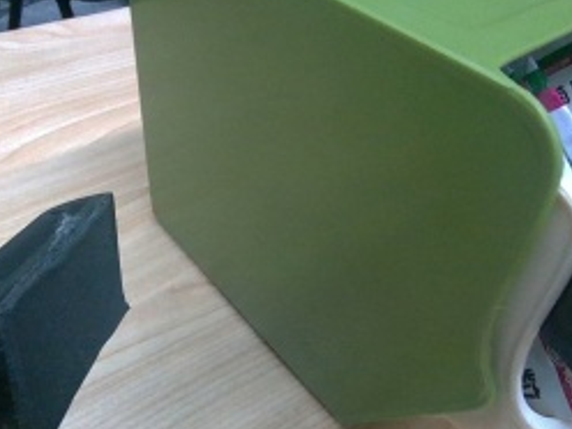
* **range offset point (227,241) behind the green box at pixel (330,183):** 5.6 centimeters.
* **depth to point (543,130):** 7.4 centimeters.
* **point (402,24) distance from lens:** 8.8 centimeters.
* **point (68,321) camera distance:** 8.0 centimeters.
